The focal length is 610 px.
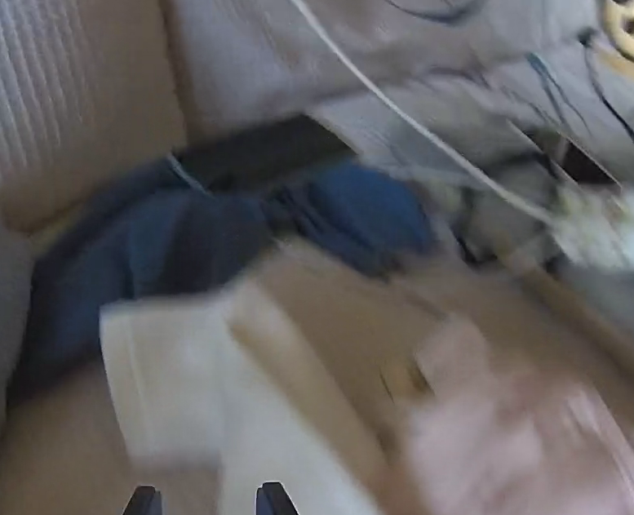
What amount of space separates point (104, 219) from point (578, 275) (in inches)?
13.07

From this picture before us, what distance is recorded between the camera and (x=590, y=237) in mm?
402

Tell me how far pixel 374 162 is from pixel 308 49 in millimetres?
138

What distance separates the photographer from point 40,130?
37.4 centimetres

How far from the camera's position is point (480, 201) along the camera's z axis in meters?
0.450

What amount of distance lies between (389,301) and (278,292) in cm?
7.6

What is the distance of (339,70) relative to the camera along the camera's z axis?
2.019 ft

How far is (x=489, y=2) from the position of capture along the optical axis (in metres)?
0.877

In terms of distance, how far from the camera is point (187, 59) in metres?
0.493

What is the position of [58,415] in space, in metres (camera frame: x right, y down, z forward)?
(-0.142, 0.085, 0.308)

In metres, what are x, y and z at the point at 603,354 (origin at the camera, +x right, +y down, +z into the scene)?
(0.199, 0.058, 0.384)

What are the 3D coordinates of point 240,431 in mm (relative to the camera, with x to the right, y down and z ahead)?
(-31, 72, 247)

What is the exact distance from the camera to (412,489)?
0.242 m

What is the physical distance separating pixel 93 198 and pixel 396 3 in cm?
45.6

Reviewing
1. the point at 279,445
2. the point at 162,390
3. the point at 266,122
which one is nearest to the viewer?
the point at 279,445

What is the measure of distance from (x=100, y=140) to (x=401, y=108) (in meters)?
0.341

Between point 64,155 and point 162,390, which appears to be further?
point 64,155

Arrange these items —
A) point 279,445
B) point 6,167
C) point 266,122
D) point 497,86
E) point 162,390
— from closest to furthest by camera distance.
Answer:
point 279,445, point 162,390, point 6,167, point 266,122, point 497,86

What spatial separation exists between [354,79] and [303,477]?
49.0 cm

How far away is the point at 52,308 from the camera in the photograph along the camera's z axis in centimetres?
32.5

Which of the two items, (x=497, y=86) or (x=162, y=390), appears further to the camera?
(x=497, y=86)

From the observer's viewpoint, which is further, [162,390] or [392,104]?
[392,104]

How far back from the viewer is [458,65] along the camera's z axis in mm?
797
